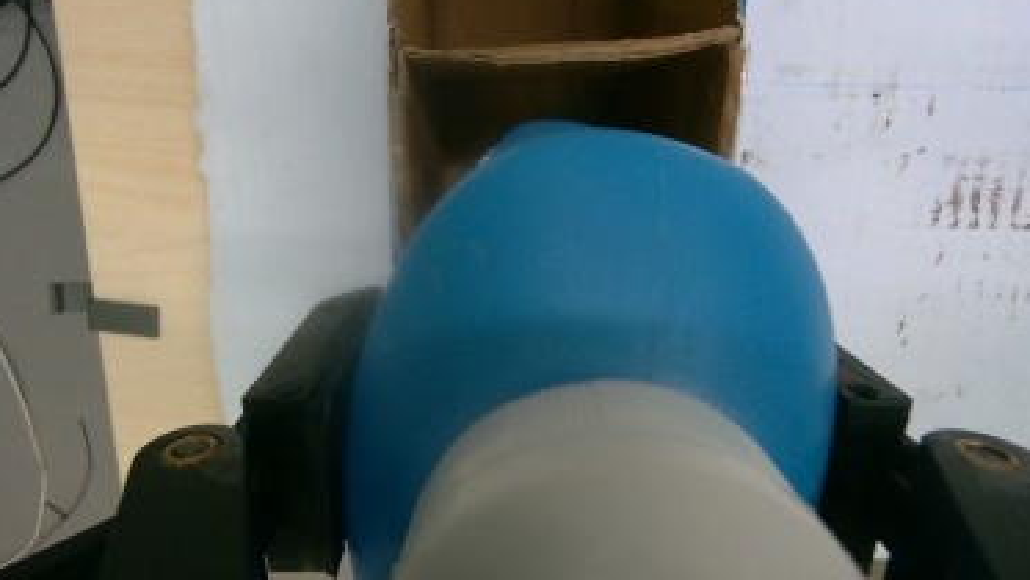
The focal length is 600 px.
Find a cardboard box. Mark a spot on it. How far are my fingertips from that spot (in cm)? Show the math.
Where the fingertips would meet: at (537, 333), depth ≈ 11.4 cm
Cardboard box: at (625, 53), depth ≈ 17.6 cm
Forward = object depth − fingertip depth = 17.6 − 11.4 = 6.2 cm
Right of the fingertips ≈ 3.1 cm
Down from the fingertips ≈ -7.8 cm
Distance = √(forward² + right² + down²) = √(6.2² + 3.1² + (-7.8)²) = 10.4 cm
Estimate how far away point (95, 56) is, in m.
0.337
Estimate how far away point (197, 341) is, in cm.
37.7
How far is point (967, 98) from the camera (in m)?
0.331
